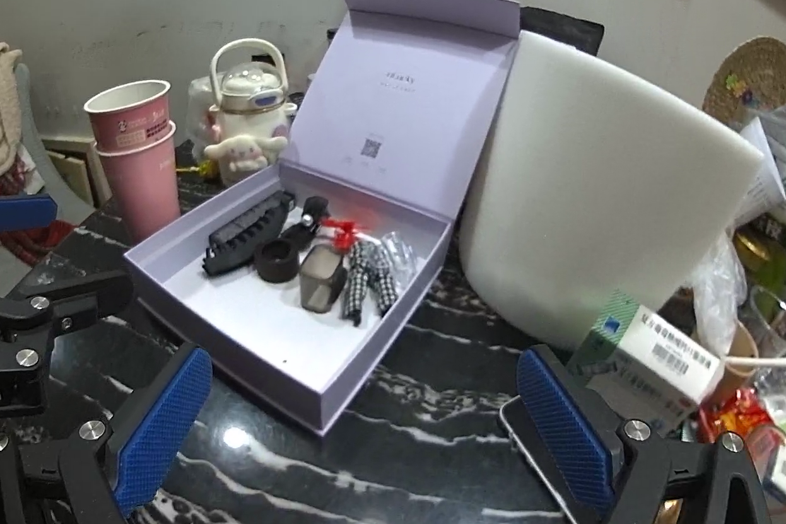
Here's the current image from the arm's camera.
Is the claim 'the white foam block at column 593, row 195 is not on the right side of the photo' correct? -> no
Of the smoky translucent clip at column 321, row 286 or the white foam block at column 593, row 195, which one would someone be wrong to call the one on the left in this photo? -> the white foam block
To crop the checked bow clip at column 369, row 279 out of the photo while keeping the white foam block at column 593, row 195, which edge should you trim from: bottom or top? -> bottom
